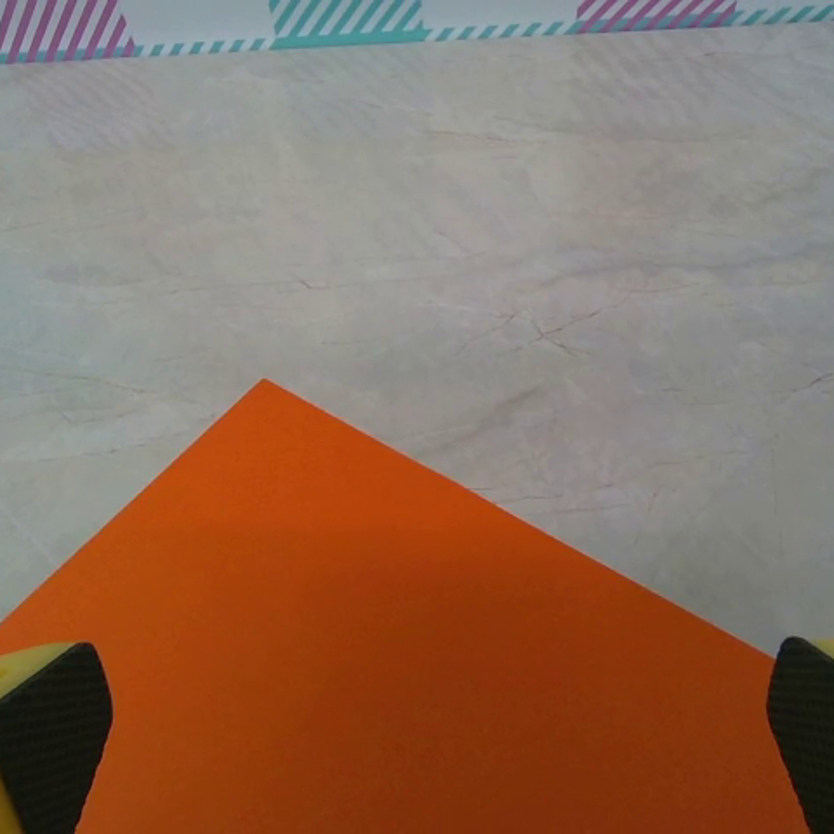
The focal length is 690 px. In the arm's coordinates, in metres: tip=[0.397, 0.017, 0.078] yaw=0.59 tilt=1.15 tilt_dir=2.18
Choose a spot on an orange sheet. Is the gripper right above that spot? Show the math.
Orange sheet: pixel (344, 647)
Where the gripper would land: (458, 786)
Gap right in the picture ≈ -0.026 m
Gap up in the picture ≈ 0.031 m
Picture right, in the arm's axes = (cos(yaw), sin(yaw)) = (cos(0.59), sin(0.59)) = (0.831, 0.556)
Picture up, in the arm's axes = (-sin(yaw), cos(yaw)) = (-0.556, 0.831)
Move = gap right × picture right + gap up × picture up = -0.026 × (0.831, 0.556) + 0.031 × (-0.556, 0.831) = (-0.039, 0.011) m
New position = tip + move = (0.397, 0.017) + (-0.039, 0.011) = (0.358, 0.028) m
Distance to move = √((-0.039)² + 0.011²) = 0.041 m
Lined up (within 0.02 m)? 0.041 ≥ 0.02, so no
